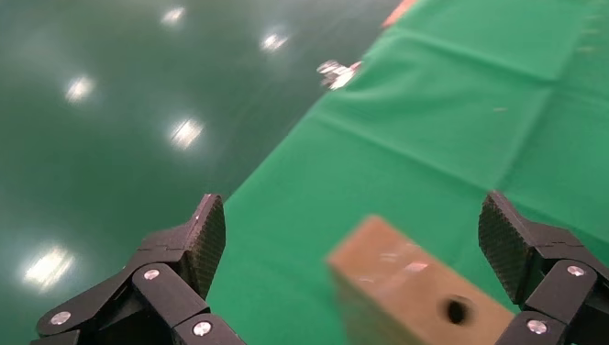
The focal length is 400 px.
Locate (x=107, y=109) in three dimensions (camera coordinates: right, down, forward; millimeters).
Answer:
(-339, -108, 709)

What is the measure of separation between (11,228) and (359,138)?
53.0 centimetres

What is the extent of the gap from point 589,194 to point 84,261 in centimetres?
71.4

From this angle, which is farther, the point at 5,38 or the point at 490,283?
the point at 5,38

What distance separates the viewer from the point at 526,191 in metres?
0.56

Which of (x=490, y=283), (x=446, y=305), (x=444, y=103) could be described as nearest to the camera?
(x=446, y=305)

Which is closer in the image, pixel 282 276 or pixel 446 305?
pixel 446 305

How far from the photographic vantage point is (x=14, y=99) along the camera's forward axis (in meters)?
0.74

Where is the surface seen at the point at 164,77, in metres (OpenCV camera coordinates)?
(-0.253, -0.173, 0.745)

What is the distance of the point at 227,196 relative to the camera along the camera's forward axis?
59.2cm

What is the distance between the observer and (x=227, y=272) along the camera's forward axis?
0.52m

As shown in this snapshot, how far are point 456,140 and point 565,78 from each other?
25.1cm

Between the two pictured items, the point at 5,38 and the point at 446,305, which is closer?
the point at 446,305

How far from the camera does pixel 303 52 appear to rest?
2.481 ft

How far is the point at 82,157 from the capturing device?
0.66 metres

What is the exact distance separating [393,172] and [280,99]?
9.37 inches

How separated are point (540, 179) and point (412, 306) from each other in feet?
1.39

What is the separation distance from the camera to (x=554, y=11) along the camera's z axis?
77.7 cm

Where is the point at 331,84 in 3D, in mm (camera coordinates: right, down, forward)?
(49, -153, 704)

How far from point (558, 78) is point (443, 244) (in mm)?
403

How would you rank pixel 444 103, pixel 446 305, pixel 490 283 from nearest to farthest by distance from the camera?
pixel 446 305
pixel 490 283
pixel 444 103

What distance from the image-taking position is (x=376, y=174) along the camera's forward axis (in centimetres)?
59.2

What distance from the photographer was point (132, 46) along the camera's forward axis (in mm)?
802
